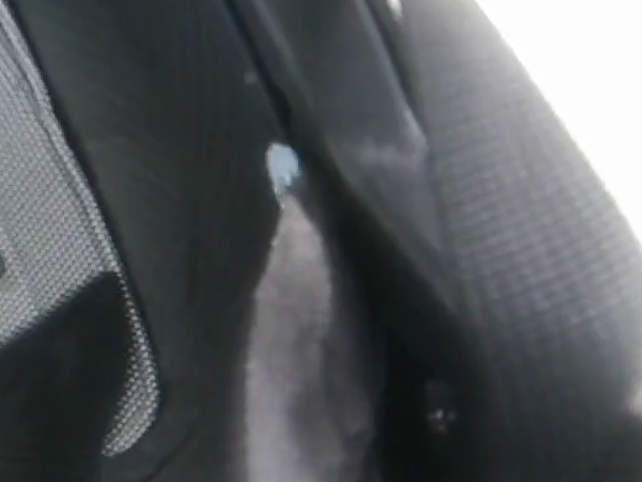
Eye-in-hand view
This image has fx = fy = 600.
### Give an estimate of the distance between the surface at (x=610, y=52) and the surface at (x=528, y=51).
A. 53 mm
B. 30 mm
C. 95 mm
B

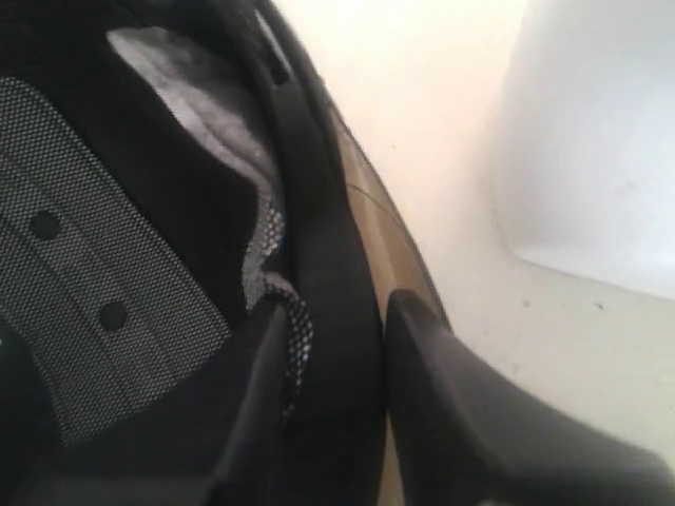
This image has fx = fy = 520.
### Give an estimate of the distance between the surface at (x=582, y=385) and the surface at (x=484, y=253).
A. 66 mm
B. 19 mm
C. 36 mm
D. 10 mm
A

